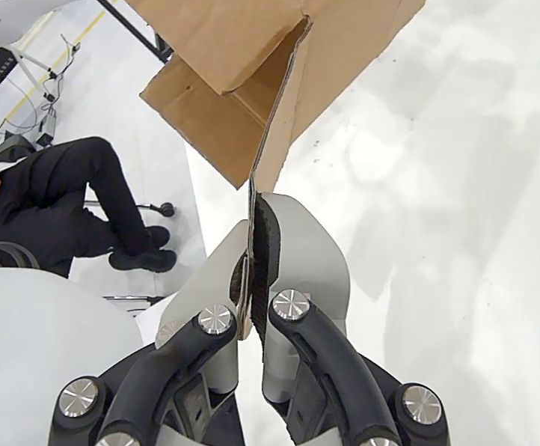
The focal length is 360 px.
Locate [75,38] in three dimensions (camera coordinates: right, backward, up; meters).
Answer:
(-1.982, -3.435, 1.841)

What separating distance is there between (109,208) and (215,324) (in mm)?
1193

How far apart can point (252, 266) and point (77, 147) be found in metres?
1.143

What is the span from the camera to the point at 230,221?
40.1cm

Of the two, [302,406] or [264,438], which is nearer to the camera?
[302,406]

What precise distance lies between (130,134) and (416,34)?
2056 mm

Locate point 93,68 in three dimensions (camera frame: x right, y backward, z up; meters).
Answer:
(-1.524, -2.911, 1.292)

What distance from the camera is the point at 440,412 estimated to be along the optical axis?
71mm

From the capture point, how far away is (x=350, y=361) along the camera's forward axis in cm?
7.5

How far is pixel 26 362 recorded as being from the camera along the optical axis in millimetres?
306

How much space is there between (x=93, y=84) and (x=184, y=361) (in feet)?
10.563

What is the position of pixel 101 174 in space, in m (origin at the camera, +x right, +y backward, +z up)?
(-0.538, -1.089, 0.147)

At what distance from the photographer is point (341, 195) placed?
0.334 meters

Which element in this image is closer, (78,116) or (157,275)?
(157,275)

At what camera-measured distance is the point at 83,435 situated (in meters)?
0.066

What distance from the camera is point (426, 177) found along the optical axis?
294mm

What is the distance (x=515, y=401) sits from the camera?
211 mm

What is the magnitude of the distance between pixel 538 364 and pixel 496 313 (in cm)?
3.7

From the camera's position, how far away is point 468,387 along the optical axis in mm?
227

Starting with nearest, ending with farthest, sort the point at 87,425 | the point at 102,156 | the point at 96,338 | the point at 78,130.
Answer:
the point at 87,425, the point at 96,338, the point at 102,156, the point at 78,130

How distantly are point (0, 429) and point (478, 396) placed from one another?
0.358 metres

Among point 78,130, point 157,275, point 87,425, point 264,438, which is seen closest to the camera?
point 87,425

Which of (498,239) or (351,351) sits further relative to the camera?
(498,239)
